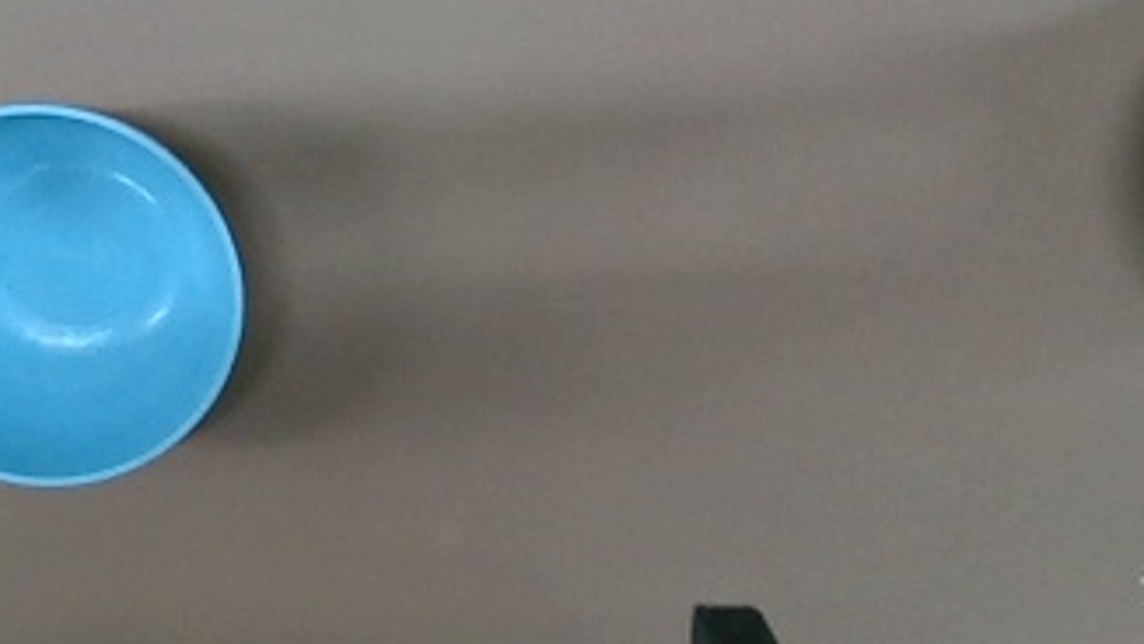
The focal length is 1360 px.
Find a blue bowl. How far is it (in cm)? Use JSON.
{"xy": [40, 271], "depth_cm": 49.7}
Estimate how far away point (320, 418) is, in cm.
52.4
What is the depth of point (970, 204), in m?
0.513
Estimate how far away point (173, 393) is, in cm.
47.7
